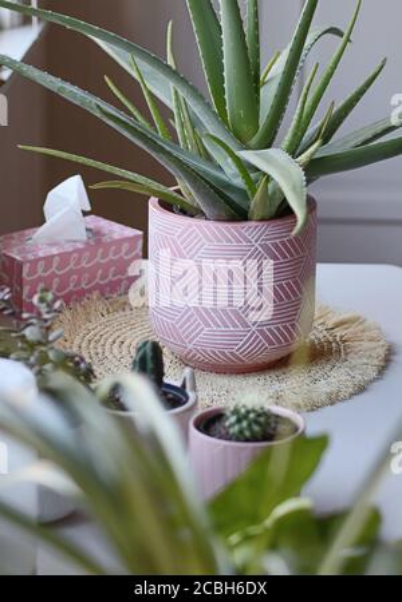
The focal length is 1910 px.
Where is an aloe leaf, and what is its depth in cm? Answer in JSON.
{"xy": [126, 125], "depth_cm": 201.8}
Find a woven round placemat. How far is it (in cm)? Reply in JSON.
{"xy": [283, 383], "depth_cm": 209.0}
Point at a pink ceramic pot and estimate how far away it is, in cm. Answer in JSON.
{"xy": [231, 288], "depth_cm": 206.2}
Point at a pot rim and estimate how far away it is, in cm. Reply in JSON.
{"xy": [235, 222], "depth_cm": 205.7}
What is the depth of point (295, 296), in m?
2.100
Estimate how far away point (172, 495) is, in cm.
132.6
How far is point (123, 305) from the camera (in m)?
2.296
